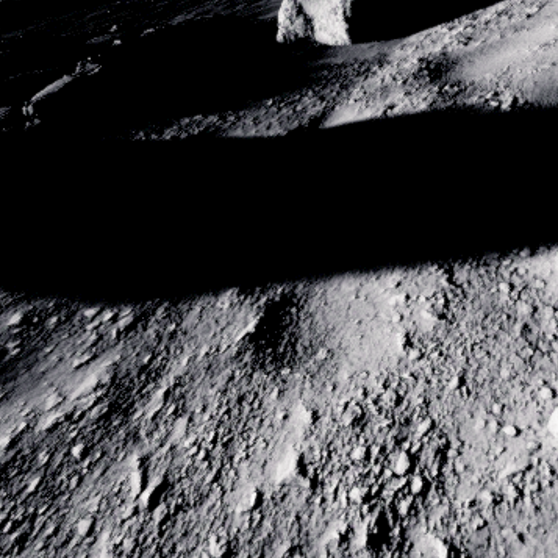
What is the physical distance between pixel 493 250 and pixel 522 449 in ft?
2.53

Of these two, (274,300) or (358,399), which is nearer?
(358,399)

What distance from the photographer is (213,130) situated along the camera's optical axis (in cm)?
448

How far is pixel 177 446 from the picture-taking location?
1741 millimetres

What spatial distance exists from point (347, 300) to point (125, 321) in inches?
46.2

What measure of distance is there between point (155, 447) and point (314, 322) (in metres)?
0.68

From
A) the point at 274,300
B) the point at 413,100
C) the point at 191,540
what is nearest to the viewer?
the point at 191,540

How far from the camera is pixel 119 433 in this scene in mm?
1922

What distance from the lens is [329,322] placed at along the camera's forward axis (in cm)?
185

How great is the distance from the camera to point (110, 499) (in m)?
1.70

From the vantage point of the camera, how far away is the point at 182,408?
6.14 feet

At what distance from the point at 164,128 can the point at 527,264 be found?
160 inches

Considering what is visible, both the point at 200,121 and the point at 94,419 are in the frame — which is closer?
the point at 94,419

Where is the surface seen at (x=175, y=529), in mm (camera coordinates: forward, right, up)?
(1502, -271, -678)

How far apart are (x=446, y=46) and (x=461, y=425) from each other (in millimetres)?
3919

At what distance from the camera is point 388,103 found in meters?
3.48

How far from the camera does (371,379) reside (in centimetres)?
157

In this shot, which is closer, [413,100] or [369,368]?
[369,368]

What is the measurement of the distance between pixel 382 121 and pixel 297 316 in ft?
6.03

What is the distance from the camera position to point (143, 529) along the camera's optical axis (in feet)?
5.10

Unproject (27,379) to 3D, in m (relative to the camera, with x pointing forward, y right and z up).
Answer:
(2.39, -1.08, -0.42)

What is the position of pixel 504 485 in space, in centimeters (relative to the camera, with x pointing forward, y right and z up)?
(115, 52, -47)

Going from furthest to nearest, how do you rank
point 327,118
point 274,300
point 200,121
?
point 200,121 > point 327,118 > point 274,300
